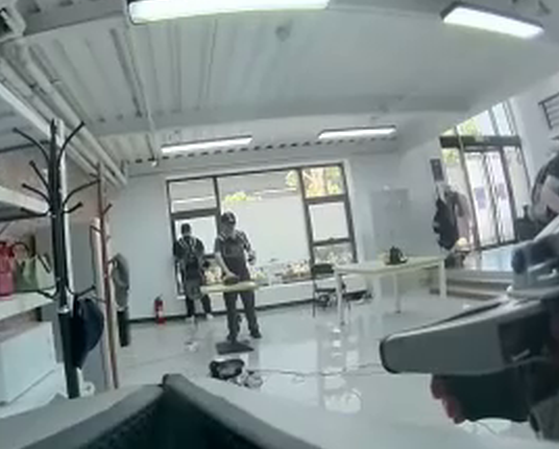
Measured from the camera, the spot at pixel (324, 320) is 447.3 cm away.
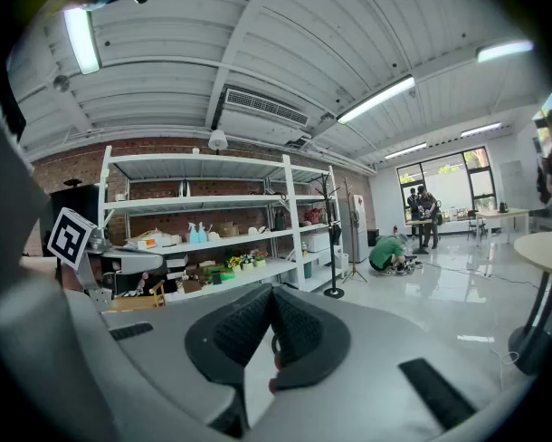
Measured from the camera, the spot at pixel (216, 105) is 130.8 cm away.
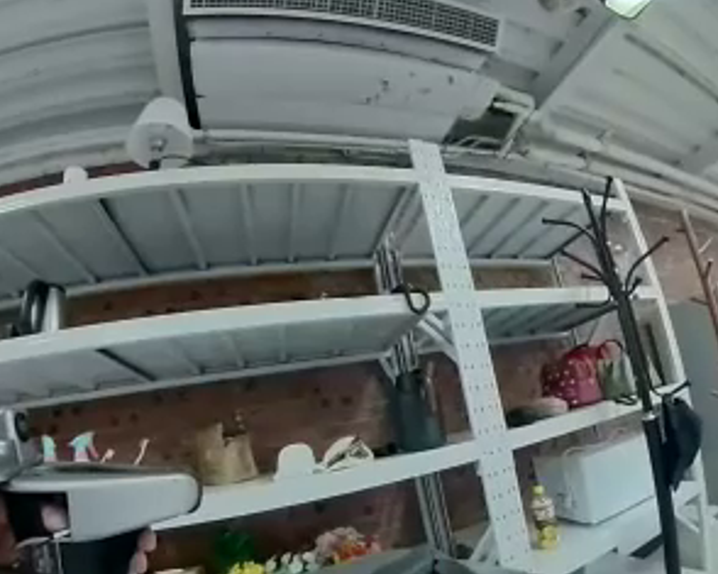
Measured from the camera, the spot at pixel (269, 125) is 176.1 cm away.
